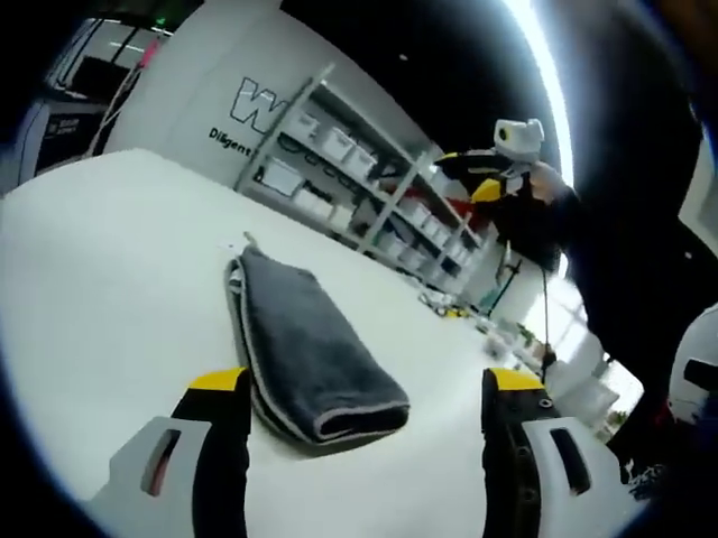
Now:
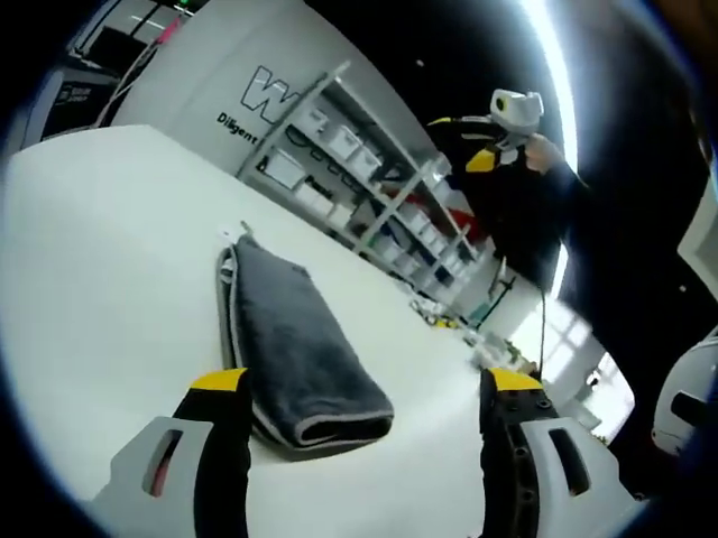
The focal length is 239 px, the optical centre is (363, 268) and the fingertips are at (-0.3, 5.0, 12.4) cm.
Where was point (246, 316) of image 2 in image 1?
[257, 322]
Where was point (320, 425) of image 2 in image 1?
[337, 419]
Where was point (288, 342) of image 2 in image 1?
[300, 343]
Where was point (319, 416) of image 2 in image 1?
[335, 410]
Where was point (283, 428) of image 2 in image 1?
[302, 424]
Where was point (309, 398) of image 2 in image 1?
[325, 394]
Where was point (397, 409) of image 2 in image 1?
[413, 399]
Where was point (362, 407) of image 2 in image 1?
[377, 399]
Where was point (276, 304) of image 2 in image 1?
[285, 308]
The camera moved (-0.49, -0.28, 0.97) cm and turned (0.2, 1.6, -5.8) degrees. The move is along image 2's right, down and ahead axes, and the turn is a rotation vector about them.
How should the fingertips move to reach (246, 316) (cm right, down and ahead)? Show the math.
Same point in image 1: (257, 322)
Lens distortion: small
Corrected for the turn = (257, 322) rotated by (-0.2, -1.6, 5.8) degrees = (244, 312)
Disparity in y = 312 − 316 = -4 px, too small to triangulate
Depth by eye ≈ 23.8 cm
Right of the camera ≈ -13.0 cm
Down from the camera ≈ 5.4 cm
From the fingertips = (right, down, depth) − fingertips = (-13.0, 5.4, 23.8) − (-0.3, 5.0, 12.4) = (-12.7, 0.4, 11.4) cm
Between the fingers? no
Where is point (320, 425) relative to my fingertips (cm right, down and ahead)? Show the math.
Same point in image 1: (337, 419)
Lens distortion: too large to triangulate
Depth by eye ≈ 16.3 cm
Right of the camera ≈ -3.6 cm
Down from the camera ≈ 13.0 cm
From the fingertips = (right, down, depth) − fingertips = (-3.6, 13.0, 16.3) − (-0.3, 5.0, 12.4) = (-3.3, 8.0, 3.9) cm
Between the fingers? no
